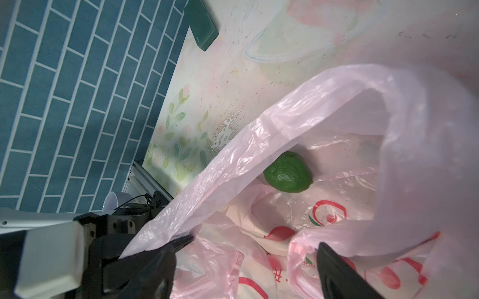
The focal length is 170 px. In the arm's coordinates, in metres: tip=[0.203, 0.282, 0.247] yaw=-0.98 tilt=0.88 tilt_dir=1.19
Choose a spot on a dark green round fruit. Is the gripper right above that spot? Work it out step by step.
Dark green round fruit: at (288, 175)
Going straight down, the gripper lands at: (320, 215)
Offset right in the picture ≈ -0.031 m
Offset up in the picture ≈ 0.060 m
Picture right, in the arm's axes = (cos(yaw), sin(yaw)) = (cos(-0.98), sin(-0.98)) = (0.557, -0.830)
Picture up, in the arm's axes = (-sin(yaw), cos(yaw)) = (0.830, 0.557)
Move = offset right × picture right + offset up × picture up = -0.031 × (0.557, -0.830) + 0.060 × (0.830, 0.557) = (0.033, 0.059) m
New position = tip + move = (0.203, 0.282) + (0.033, 0.059) = (0.236, 0.341) m
Length of the move = √(0.033² + 0.059²) = 0.068 m
Lined up (within 0.02 m)? 0.068 ≥ 0.02, so no
